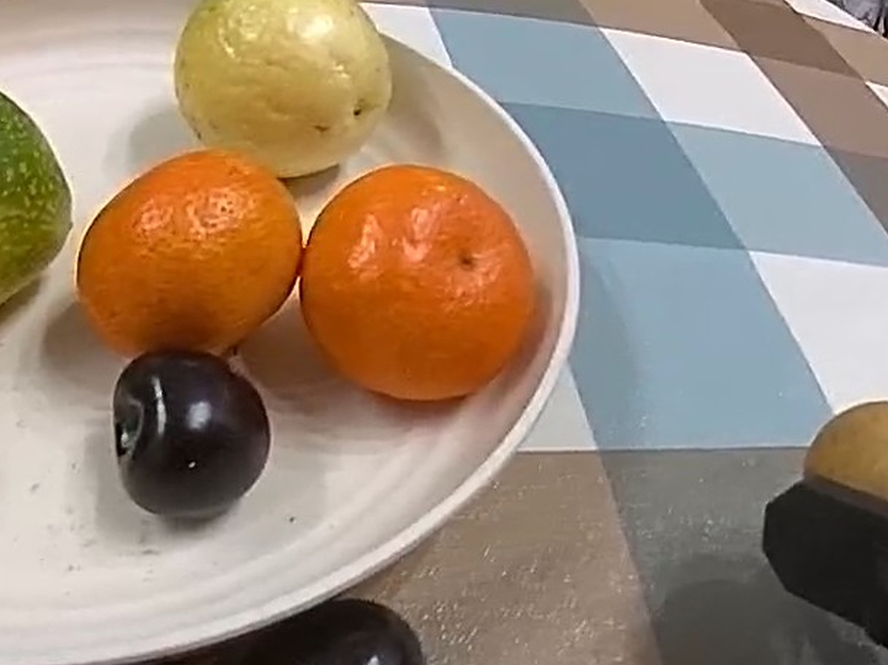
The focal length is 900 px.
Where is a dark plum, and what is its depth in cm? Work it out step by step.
Location: (192, 425)
Edges: (191, 352), (191, 518)
Size in pixels = 518 - 352 = 166 px
Physical size ≈ 2.8 cm
Distance = focal length · physical size / size in pixels = 900 · 2.8 / 166 = 15.2 cm
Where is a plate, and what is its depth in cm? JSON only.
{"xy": [13, 556], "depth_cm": 15.4}
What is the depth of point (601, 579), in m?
0.169
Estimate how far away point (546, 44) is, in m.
0.304
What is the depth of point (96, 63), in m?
0.244
